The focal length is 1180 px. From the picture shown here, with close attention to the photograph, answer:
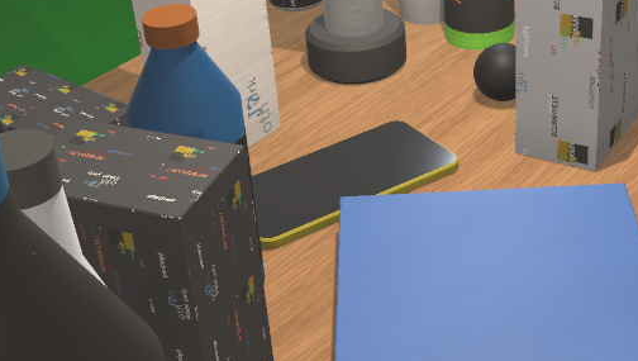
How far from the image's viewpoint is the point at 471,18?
3.133 feet

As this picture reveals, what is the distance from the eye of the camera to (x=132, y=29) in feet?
8.399

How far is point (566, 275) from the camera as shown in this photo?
66.8cm

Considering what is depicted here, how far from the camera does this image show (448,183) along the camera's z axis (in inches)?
31.76

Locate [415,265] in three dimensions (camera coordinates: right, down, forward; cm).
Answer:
(5.6, 4.9, 68.7)

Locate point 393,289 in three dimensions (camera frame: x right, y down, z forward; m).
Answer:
(0.042, 0.061, 0.670)

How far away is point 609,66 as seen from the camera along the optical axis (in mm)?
776

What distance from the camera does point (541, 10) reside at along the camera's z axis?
0.762 m

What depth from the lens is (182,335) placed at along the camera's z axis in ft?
1.784

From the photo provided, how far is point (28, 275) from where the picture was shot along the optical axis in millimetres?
283

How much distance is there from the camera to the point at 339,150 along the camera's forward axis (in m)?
0.839
